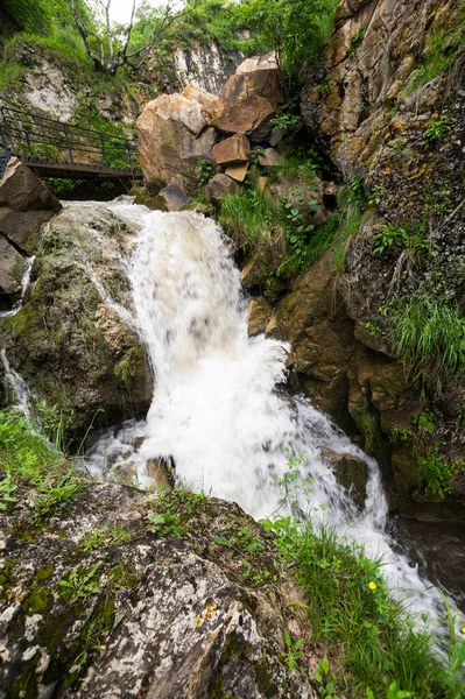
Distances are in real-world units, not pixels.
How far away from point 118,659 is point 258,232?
584cm

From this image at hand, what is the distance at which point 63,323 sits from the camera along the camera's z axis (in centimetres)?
436

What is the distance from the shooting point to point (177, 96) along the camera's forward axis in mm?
8008

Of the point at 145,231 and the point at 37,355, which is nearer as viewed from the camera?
the point at 37,355

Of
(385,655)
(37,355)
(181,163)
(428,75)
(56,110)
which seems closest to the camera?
(385,655)

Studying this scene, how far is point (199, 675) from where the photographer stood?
1.19 m

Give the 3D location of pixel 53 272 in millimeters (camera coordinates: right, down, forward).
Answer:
(-2686, -1160, 4652)

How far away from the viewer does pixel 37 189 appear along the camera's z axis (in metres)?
5.62

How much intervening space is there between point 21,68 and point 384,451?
16.5 m

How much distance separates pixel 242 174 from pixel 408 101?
3853 millimetres

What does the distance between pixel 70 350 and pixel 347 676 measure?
4.22 metres

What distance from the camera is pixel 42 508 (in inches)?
69.8

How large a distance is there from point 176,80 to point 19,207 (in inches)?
624

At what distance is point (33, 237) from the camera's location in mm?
5531

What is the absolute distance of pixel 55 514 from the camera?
5.80ft

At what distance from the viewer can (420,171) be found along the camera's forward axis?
3.31 m

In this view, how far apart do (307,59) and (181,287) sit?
15.9 ft

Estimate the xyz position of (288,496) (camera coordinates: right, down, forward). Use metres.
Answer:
(0.69, 1.81, 3.82)

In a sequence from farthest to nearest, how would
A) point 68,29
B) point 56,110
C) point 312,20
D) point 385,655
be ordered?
1. point 68,29
2. point 56,110
3. point 312,20
4. point 385,655

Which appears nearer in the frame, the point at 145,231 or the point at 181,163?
the point at 145,231

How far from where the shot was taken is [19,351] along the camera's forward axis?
4.30 meters

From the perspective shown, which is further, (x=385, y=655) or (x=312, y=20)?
(x=312, y=20)

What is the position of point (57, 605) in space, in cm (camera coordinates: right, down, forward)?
(-73, 107, 130)
